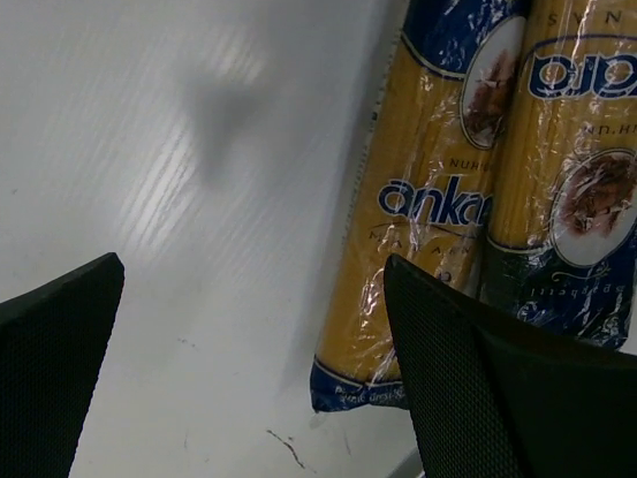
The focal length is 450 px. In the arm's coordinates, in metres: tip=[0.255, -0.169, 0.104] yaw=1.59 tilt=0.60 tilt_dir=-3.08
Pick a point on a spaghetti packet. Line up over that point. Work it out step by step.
Spaghetti packet: pixel (423, 200)
Where the gripper would land: (262, 193)
Error right in the image ≈ 0.074 m
Error up in the image ≈ 0.005 m
Image right, in the arm's axes = (cos(yaw), sin(yaw)) = (cos(1.59), sin(1.59)) = (-0.019, 1.000)
Image up, in the arm's axes = (-sin(yaw), cos(yaw)) = (-1.000, -0.019)
Move = error right × image right + error up × image up = 0.074 × (-0.019, 1.000) + 0.005 × (-1.000, -0.019) = (-0.006, 0.074) m
Goal = tip + move = (0.255, -0.169) + (-0.006, 0.074) = (0.249, -0.095) m
Length of the move = √((-0.006)² + 0.074²) = 0.074 m
Lined up to begin with (within 0.02 m)? 0.074 ≥ 0.02, so no
